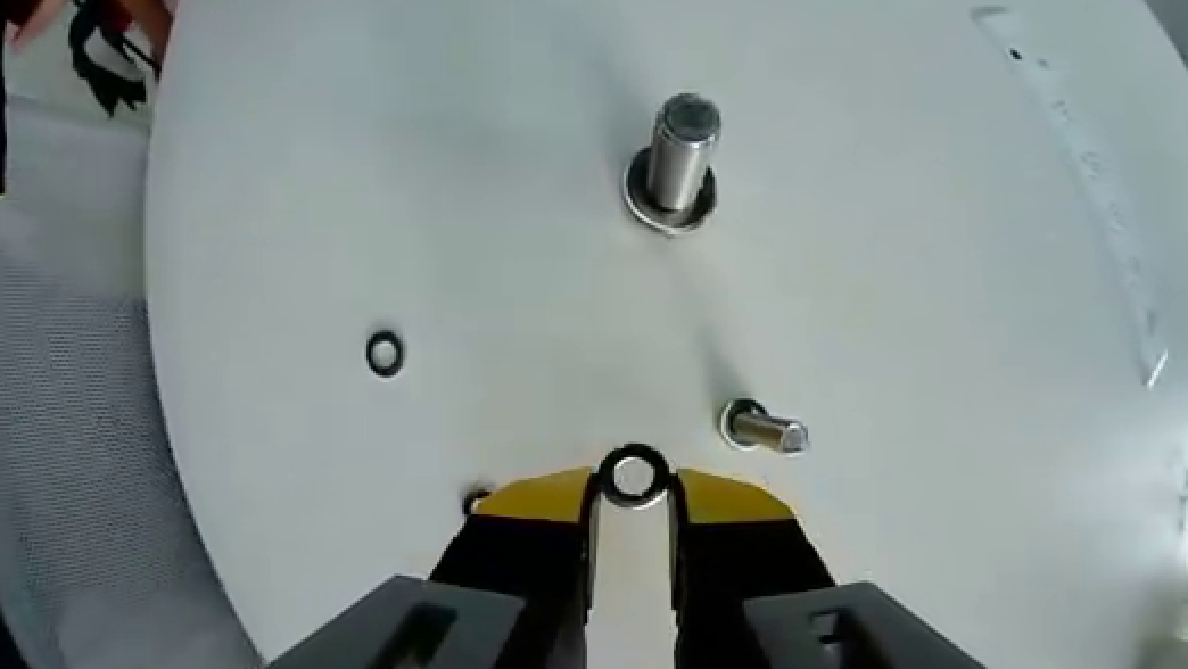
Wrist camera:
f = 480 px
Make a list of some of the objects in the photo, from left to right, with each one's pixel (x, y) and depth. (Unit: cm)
- large metal bolt: [670, 185]; 16.1 cm
- large metal bolt: [745, 424]; 15.5 cm

